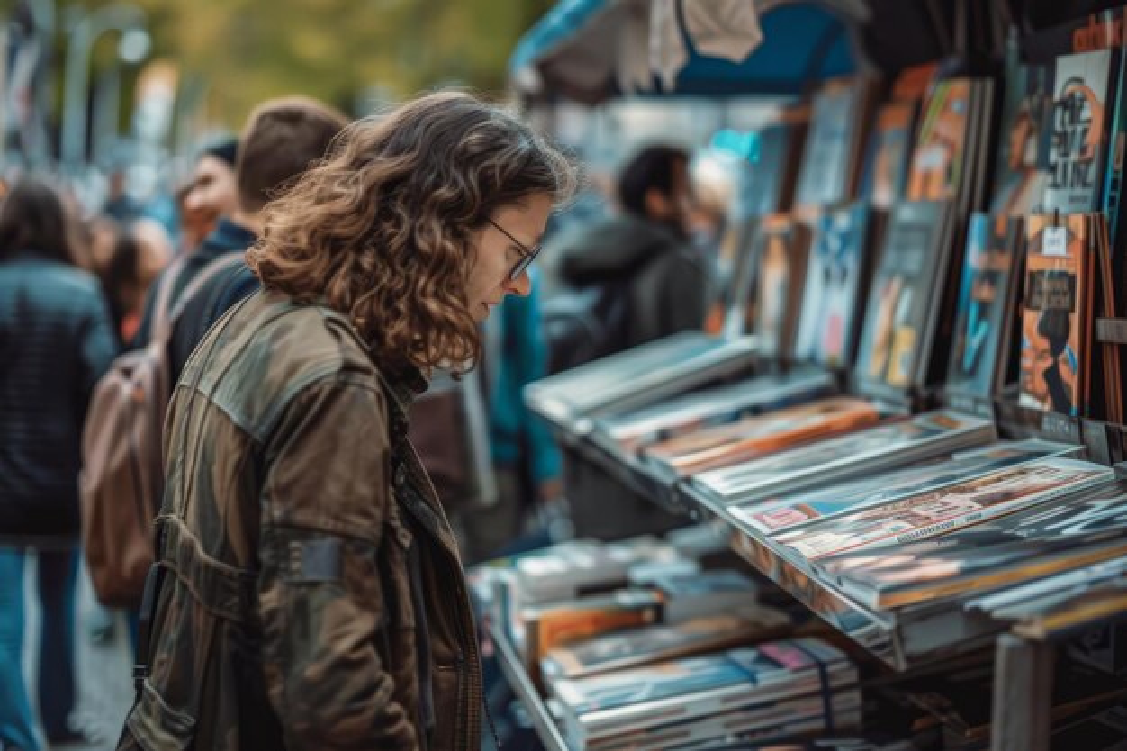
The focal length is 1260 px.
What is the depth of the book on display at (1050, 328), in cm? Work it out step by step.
Edge pixels: (1059, 215), (1052, 412)
Real size ≈ 36.1 cm
Size in the image = √((1059 − 1052)² + (412 − 215)²) = 197 px
Distance = focal length × real size ÷ size in the image = 1260 × 36.1 ÷ 197 = 230.9 cm
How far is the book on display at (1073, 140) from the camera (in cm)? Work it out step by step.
Edge pixels: (1086, 51), (1070, 213)
Real size ≈ 30.3 cm
Size in the image = √((1086 − 1070)² + (213 − 51)²) = 163 px
Distance = focal length × real size ÷ size in the image = 1260 × 30.3 ÷ 163 = 234.2 cm
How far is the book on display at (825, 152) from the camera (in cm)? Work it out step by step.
Edge pixels: (844, 79), (817, 208)
Real size ≈ 37.7 cm
Size in the image = √((844 − 817)² + (208 − 79)²) = 132 px
Distance = focal length × real size ÷ size in the image = 1260 × 37.7 ÷ 132 = 359.9 cm
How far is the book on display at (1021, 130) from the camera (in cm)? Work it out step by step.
Edge pixels: (1032, 64), (1013, 215)
Real size ≈ 31.4 cm
Size in the image = √((1032 − 1013)² + (215 − 64)²) = 152 px
Distance = focal length × real size ÷ size in the image = 1260 × 31.4 ÷ 152 = 260.3 cm
